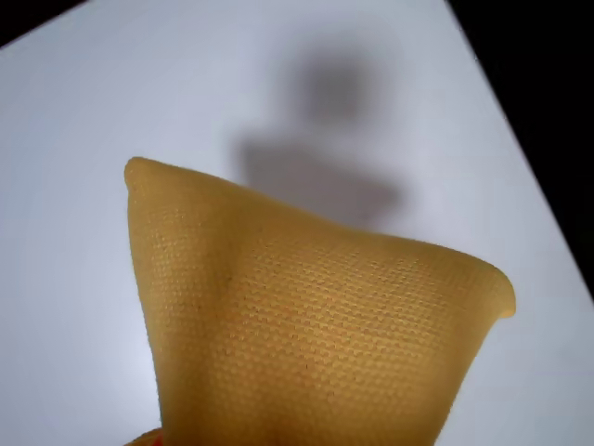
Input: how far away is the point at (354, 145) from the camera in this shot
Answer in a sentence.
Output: The camera is 17.5 cm from the point at (354, 145).
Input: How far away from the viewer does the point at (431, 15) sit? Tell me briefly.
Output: 17.9 cm or so.
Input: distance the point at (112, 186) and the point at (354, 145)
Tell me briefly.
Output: 12.5 cm or so.
